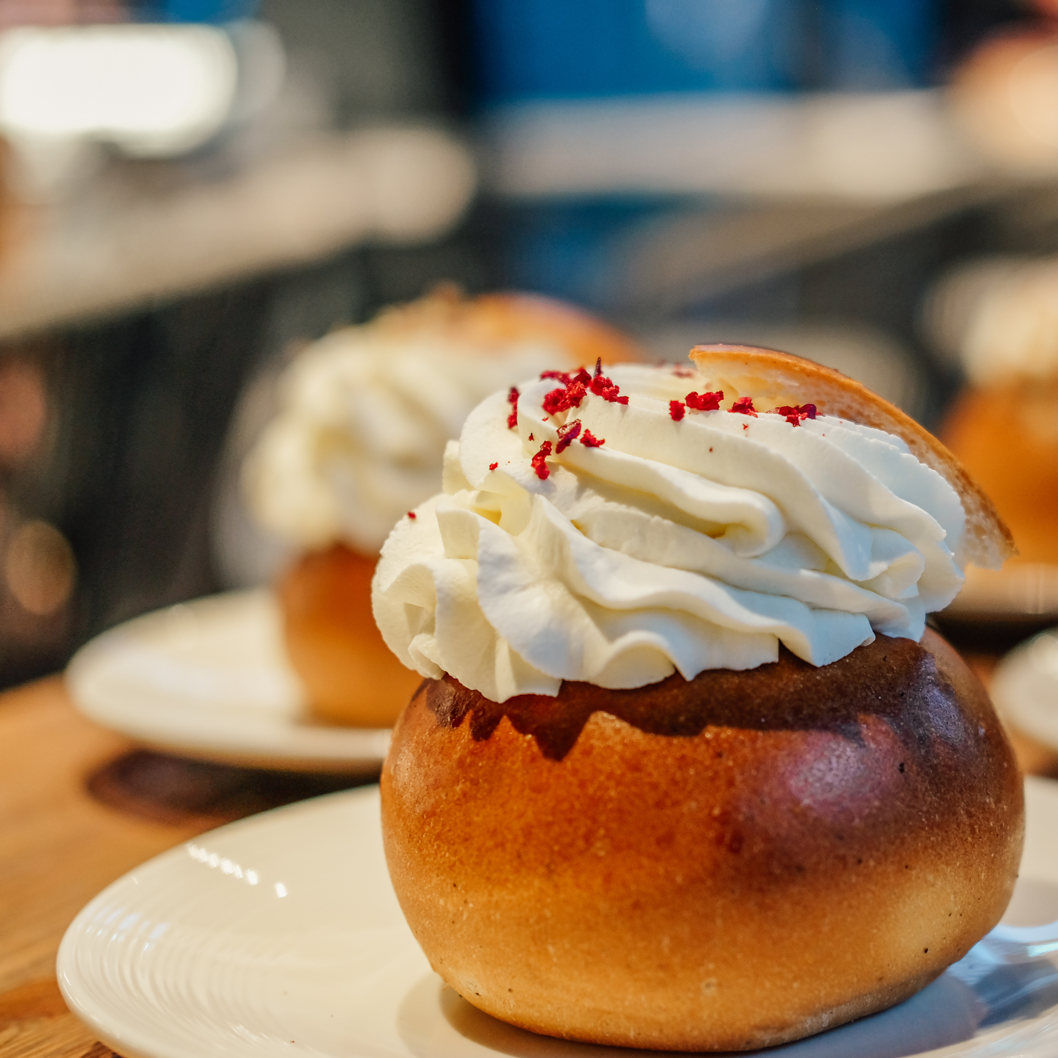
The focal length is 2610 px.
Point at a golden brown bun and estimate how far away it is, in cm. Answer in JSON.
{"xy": [707, 844], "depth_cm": 36.7}
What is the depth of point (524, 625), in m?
0.379
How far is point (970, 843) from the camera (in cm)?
38.5
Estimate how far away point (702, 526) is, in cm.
38.8
